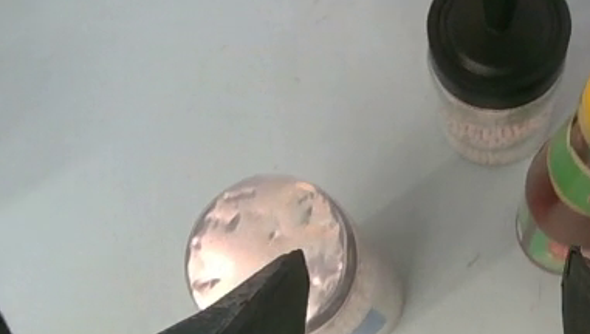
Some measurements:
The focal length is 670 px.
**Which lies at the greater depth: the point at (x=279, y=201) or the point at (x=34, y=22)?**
The point at (x=34, y=22) is further.

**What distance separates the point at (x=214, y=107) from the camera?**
About 0.423 meters.

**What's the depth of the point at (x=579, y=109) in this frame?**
Around 0.181 meters.

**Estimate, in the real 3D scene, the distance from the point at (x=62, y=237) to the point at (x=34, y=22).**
The distance is about 0.146 meters.

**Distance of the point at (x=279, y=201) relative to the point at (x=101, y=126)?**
I get 0.236 meters.

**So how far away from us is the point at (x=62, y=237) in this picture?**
The camera is 0.424 meters from the point at (x=62, y=237).

